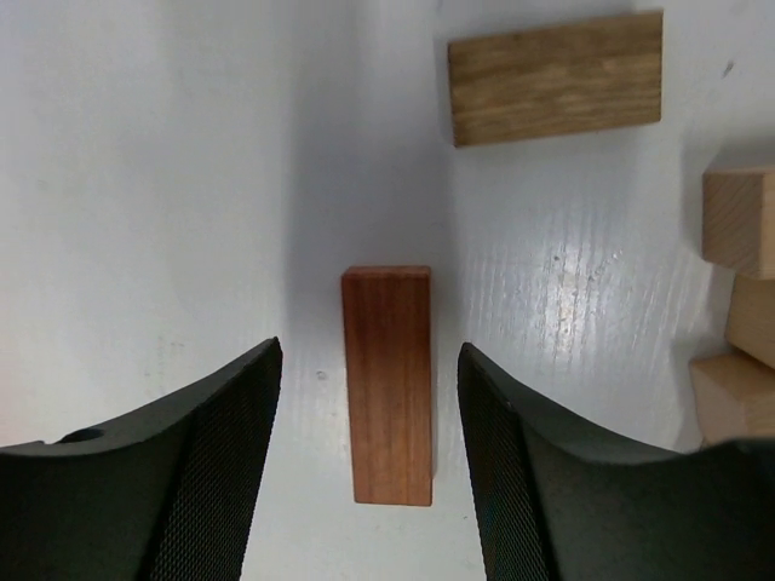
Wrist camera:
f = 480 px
> In the camera's view, should the gripper head right or left to get from the thin reddish-brown block near 385,299 to the tan cube near 739,196?
A: right
B: left
A: right
> If motion from the tan cube near 739,196's position to the thin reddish-brown block near 385,299's position continued one more equal step, would it end up to the right or left of the thin reddish-brown block near 385,299?
A: right
B: left
B: left
> If the robot collected items in top-down order as shown in the photo, which of the tan cube near 739,196 or the thin reddish-brown block near 385,299 would be collected earlier?
A: the tan cube
B: the thin reddish-brown block
A: the tan cube
> A horizontal line sweeps down the photo from the top edge. Which of the thin reddish-brown block near 385,299 or the tan cube near 739,196 does it touch first?
A: the thin reddish-brown block
B: the tan cube
B: the tan cube
